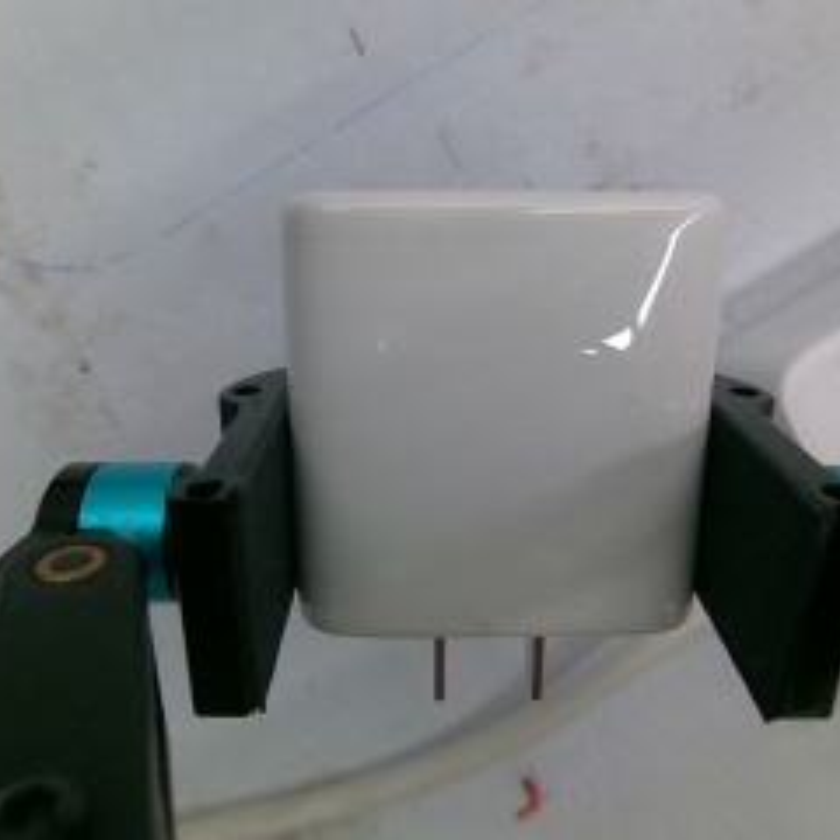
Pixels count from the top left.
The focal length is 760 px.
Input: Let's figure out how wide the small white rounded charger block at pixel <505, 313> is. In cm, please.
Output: My estimate is 5.1 cm.
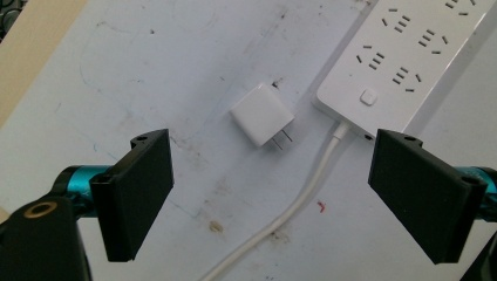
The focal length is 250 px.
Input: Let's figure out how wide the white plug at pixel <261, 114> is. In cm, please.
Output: My estimate is 4.5 cm.
